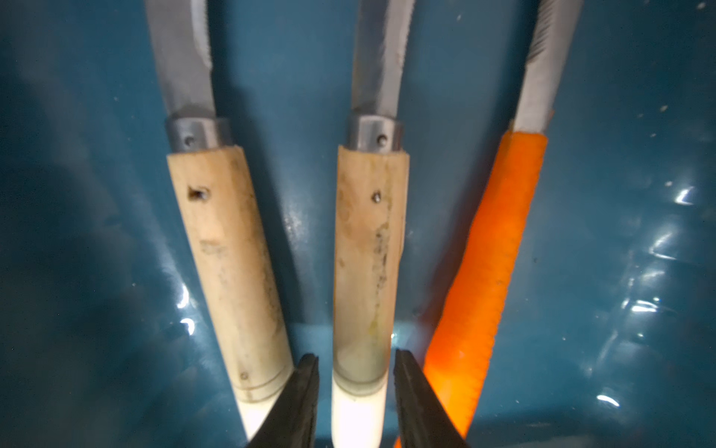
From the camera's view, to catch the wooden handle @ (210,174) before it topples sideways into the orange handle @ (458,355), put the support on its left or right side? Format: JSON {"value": "right"}
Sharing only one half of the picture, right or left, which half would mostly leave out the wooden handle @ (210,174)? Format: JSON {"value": "right"}
